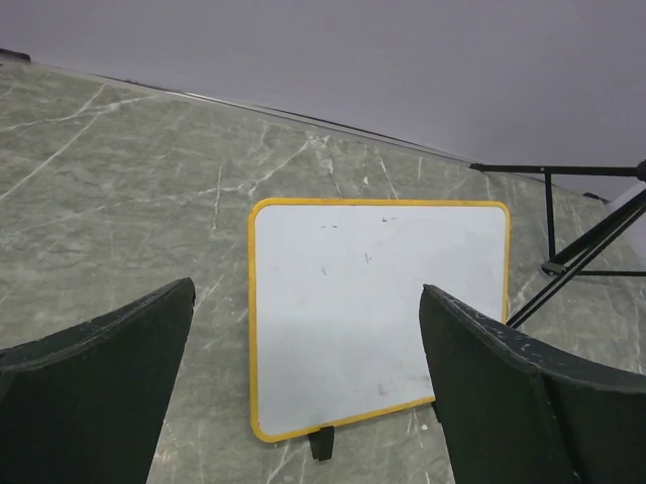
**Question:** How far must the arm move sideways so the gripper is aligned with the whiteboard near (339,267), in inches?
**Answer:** Right by 0.8 in.

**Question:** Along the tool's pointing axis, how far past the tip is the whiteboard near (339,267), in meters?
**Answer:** Roughly 0.131 m.

